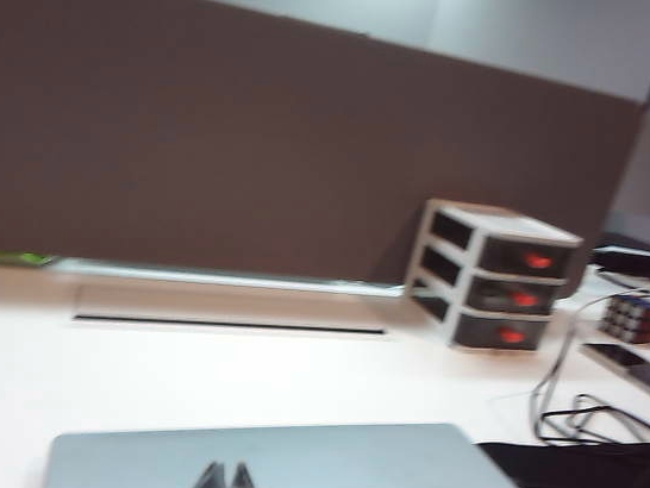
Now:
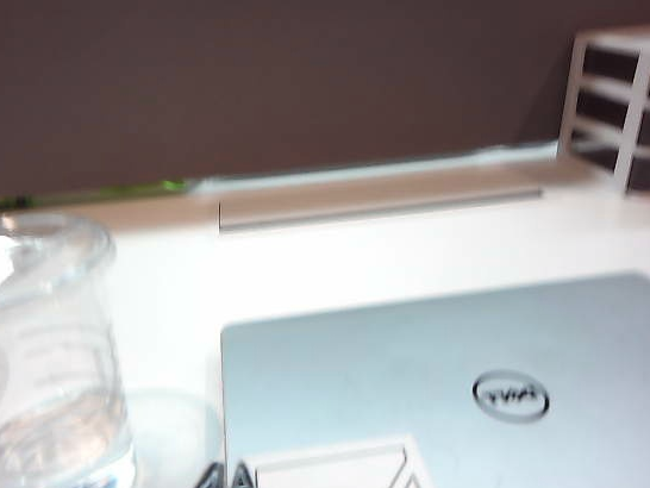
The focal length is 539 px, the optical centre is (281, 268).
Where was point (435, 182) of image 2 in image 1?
[290, 302]
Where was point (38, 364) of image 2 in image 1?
out of view
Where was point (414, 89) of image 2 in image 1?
[285, 212]
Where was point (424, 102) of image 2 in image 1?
[292, 226]
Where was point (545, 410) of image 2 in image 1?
out of view
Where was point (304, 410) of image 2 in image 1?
out of view
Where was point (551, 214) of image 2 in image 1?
[388, 354]
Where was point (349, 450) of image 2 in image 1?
out of view
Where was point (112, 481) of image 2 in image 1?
out of view
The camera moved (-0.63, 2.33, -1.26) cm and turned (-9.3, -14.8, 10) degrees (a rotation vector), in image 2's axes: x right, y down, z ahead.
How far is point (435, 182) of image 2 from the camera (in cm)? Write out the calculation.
Match in image 1: (290, 302)
Lens distortion: small
With the camera's turn undone = (290, 302) rotated by (9.3, 14.8, -10) degrees = (431, 199)
Disparity in y = 199 - 182 = 17 px
Pixels from centre = 199 - 268 = -69 px
Depth = (focal length * move down - pixels from centre * move ahead) / disparity = (539 * 2.33 - (-69) * (-1.26)) / 17 = (1255.87 - 86.94) / 17 = 1168.93 / 17 = 68.8 cm
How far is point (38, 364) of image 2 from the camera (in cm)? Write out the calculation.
Match in image 1: out of view, so can't triangulate
Depth by eye: about 20.5 cm
